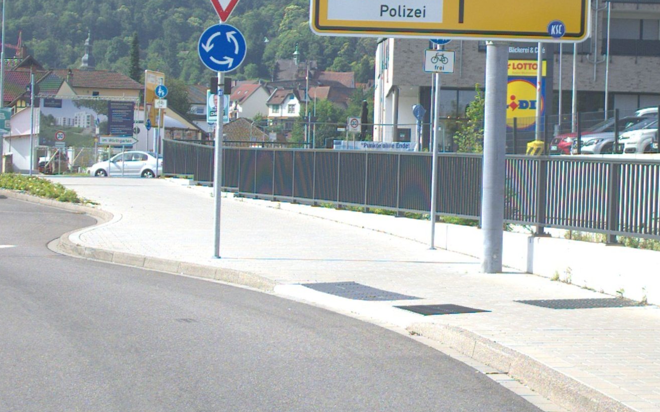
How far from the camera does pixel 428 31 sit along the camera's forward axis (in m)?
19.3

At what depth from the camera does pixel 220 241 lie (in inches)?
949

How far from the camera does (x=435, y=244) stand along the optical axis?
23.6m

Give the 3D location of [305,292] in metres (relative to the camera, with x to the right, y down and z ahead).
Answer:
(-0.25, 0.87, 17.48)

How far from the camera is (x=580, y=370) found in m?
10.8

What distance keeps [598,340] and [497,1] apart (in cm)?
752

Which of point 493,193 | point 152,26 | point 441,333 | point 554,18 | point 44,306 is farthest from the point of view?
point 493,193

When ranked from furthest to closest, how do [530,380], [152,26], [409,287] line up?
[152,26]
[409,287]
[530,380]

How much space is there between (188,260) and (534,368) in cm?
992

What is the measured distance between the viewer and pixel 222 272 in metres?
19.7

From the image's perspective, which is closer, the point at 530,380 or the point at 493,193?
the point at 530,380

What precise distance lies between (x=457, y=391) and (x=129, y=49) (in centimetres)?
1128

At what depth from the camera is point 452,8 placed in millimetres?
19269

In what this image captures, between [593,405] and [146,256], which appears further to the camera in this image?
[146,256]

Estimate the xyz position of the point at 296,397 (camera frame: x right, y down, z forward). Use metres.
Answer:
(-0.20, 1.14, 10.33)

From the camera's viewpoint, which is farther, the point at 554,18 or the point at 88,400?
the point at 554,18

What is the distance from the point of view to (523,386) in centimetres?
1081

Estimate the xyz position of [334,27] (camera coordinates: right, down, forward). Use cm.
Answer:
(6, -220, 2147)

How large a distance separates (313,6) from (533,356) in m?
8.80

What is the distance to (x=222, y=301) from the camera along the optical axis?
16.6 meters

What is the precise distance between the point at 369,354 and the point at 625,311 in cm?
335

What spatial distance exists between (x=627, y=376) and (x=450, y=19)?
9.28m

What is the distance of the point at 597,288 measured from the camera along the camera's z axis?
1738 centimetres
